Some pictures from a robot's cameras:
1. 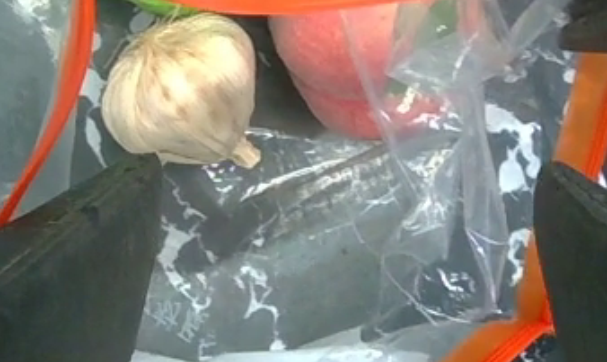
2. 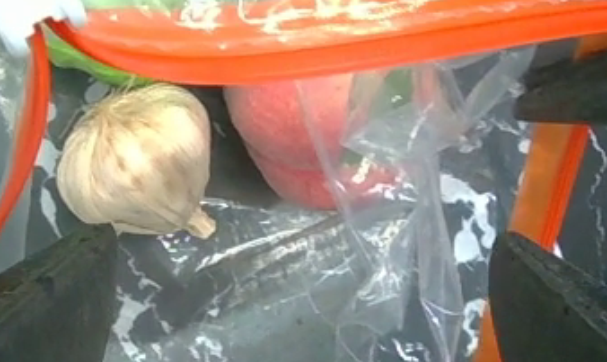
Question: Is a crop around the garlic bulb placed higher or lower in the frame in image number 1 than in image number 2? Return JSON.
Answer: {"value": "higher"}

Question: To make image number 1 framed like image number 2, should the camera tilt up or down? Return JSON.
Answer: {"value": "up"}

